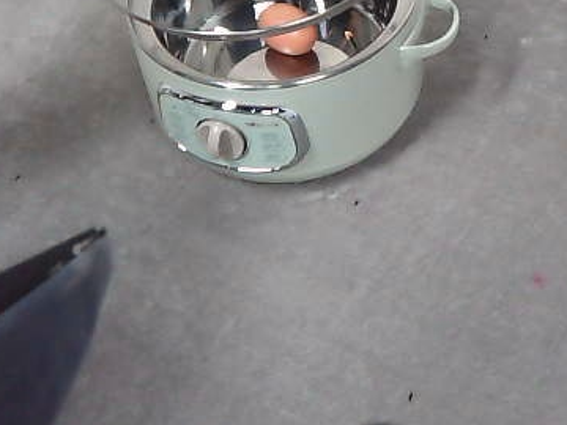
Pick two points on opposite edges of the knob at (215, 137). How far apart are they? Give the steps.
Real span ≈ 4.0 cm
Endpoints: (196, 128), (244, 152)
Span in pixels = √((244 − 196)² + (152 − 128)²) = 54 px
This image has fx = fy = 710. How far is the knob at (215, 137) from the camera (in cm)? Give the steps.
Depth = focal length × real span / span in pixels = 710 × 4.0 / 54 = 52.6 cm
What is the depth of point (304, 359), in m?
0.509
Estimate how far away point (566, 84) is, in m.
0.672
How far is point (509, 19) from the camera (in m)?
0.734
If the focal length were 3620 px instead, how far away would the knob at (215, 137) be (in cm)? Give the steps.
Depth = focal length × real span / span in pixels = 3620 × 4.0 / 54 = 268.1 cm
